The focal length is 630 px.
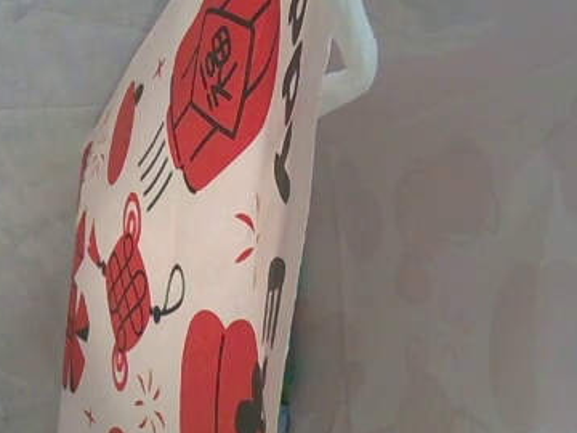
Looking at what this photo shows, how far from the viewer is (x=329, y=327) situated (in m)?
0.342

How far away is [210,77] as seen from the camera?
136 millimetres

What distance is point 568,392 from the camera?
0.213 m

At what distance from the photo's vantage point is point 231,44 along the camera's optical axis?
12.8 cm

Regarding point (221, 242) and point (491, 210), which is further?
point (491, 210)

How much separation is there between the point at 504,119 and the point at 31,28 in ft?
0.886

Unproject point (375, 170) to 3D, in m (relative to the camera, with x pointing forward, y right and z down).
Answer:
(0.377, 0.051, -0.026)

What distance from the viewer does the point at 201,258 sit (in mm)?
128

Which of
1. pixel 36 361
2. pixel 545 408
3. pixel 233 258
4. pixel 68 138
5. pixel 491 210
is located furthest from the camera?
pixel 491 210

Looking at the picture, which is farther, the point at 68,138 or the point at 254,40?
the point at 68,138

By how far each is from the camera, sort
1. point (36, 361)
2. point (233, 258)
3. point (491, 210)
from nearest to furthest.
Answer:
point (233, 258) → point (36, 361) → point (491, 210)

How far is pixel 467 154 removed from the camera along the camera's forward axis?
378mm

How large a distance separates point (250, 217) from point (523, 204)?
0.918 ft

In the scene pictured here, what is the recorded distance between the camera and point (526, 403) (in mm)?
209

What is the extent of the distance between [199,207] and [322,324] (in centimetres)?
22.5

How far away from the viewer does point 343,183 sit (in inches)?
14.88

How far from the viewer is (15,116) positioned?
1.005 ft

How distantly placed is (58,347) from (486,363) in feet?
0.651

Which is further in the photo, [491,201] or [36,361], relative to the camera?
[491,201]

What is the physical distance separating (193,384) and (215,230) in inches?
1.22

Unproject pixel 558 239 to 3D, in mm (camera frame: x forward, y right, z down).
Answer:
(330, 139, 12)

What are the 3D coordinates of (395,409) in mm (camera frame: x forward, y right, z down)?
(270, 46, 84)

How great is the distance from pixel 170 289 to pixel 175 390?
23 millimetres
